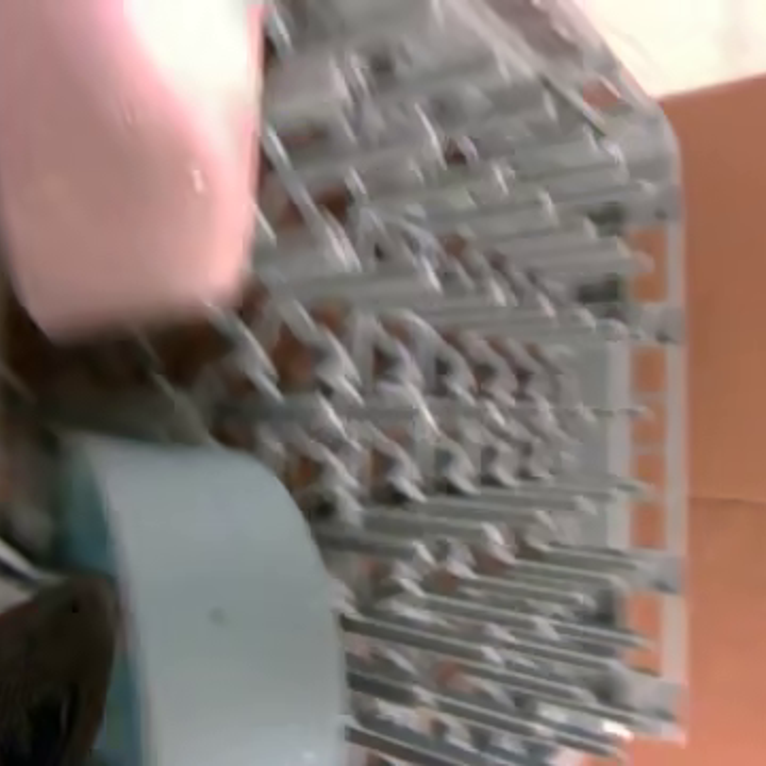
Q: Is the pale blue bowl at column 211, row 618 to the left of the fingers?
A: yes
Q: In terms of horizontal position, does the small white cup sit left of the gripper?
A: yes
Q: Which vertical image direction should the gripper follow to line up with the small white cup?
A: up
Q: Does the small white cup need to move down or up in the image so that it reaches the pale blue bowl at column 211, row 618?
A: down
